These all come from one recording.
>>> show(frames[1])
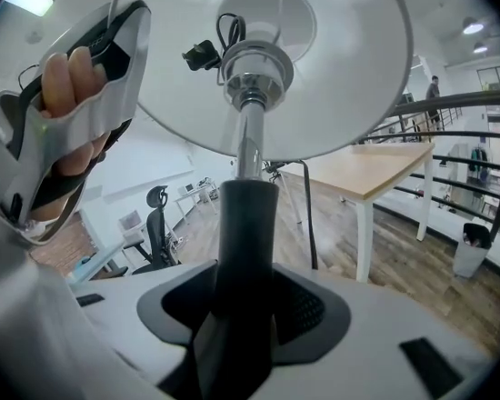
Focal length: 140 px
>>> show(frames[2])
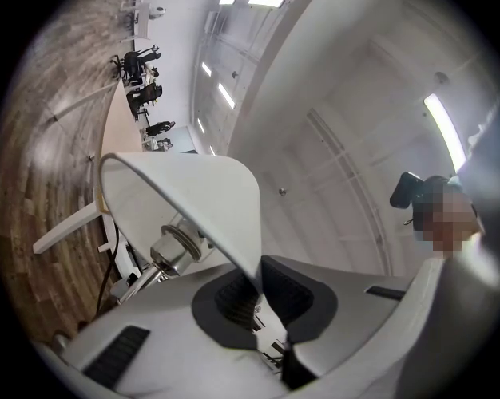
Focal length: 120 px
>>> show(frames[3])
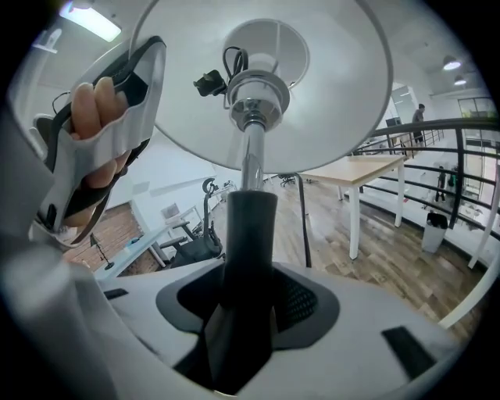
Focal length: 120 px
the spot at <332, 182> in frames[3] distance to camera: 82 centimetres.
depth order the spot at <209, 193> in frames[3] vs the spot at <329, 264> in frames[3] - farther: The spot at <209, 193> in frames[3].
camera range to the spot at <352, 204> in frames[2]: 207 centimetres.
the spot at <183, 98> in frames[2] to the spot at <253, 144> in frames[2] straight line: 577 centimetres.
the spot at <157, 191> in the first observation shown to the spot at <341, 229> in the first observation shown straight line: 171 centimetres.
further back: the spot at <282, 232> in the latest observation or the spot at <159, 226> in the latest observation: The spot at <159, 226> in the latest observation.
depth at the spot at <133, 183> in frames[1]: 235 centimetres.
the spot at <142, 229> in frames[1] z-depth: 191 centimetres.
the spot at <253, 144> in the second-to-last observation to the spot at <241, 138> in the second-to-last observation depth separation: 31 centimetres.
